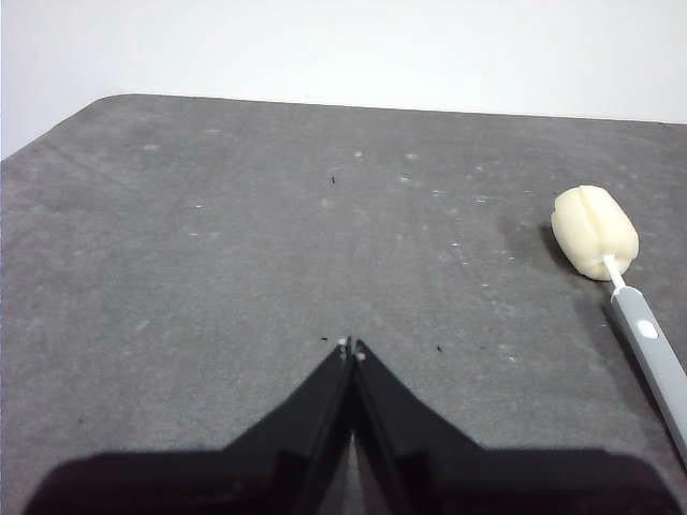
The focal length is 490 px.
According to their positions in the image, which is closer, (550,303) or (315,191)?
(550,303)

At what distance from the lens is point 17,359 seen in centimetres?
27.6

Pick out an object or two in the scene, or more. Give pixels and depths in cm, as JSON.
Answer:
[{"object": "handle", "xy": [652, 349], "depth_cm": 29.1}]

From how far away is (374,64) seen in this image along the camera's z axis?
70.3cm

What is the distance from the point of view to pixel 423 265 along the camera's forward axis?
38.5 centimetres

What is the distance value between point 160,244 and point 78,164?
19.3 centimetres

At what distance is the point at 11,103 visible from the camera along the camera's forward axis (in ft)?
2.391

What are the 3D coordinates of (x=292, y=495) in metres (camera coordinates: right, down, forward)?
(-0.008, 0.031, 0.064)

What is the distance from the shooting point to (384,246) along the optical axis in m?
0.405

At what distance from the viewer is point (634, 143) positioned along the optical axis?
26.24 inches

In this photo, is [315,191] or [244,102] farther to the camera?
[244,102]

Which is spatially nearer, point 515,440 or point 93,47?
point 515,440

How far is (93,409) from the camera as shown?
0.251 m

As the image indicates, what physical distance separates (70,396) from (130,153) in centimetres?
34.8

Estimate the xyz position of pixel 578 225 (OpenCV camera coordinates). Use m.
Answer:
(0.177, -0.025, 0.383)

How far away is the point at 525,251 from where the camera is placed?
41.4cm

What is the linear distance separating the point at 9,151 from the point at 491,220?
0.715m

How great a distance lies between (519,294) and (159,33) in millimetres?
607
